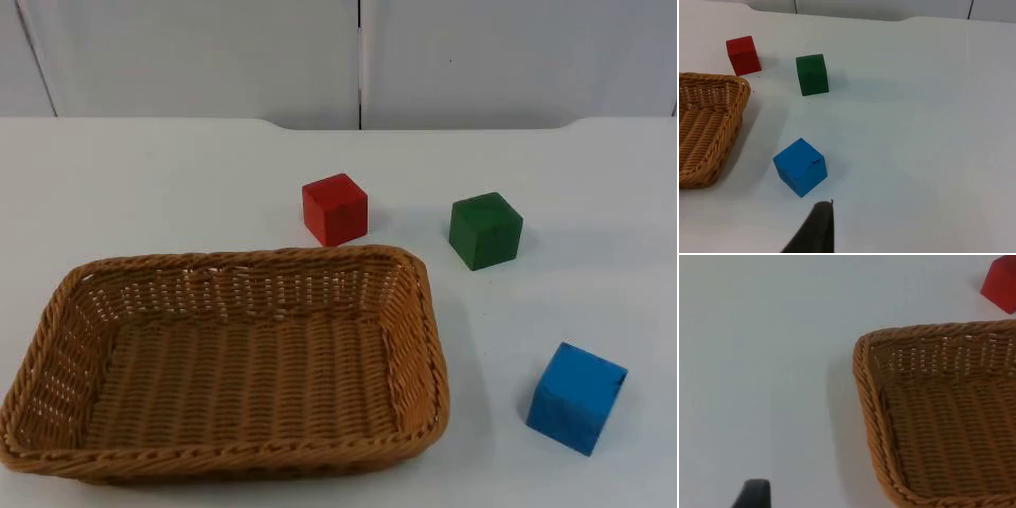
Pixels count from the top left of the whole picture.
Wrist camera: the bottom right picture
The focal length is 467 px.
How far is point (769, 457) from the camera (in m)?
0.447
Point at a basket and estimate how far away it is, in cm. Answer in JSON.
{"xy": [872, 419], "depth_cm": 39.9}
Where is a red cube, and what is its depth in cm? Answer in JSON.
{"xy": [1006, 280], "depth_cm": 55.3}
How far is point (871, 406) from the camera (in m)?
0.408
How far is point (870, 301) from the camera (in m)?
0.589
